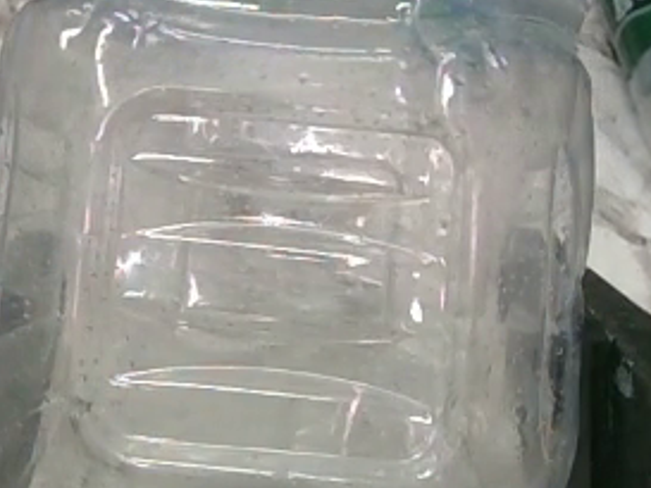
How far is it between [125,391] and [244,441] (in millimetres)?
11

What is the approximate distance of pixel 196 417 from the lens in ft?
0.288

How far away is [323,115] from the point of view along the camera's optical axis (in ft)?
0.292

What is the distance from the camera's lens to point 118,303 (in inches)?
3.48

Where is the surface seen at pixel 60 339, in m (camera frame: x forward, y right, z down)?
(0.090, -0.023, 0.008)

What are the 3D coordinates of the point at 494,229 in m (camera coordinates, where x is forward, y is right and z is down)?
(0.092, 0.015, -0.001)

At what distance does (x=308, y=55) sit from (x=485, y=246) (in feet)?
0.075

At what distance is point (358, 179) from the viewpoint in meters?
0.089

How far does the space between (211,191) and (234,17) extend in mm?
15

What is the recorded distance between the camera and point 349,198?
89 millimetres

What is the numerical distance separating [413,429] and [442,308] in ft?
0.034

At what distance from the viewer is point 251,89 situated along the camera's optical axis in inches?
3.50

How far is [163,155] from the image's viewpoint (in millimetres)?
89

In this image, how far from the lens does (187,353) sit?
0.288 feet

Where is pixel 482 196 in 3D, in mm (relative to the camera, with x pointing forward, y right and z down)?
(91, 14, -4)

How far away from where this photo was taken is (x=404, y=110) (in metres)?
0.090

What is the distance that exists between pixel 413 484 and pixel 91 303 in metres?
0.031
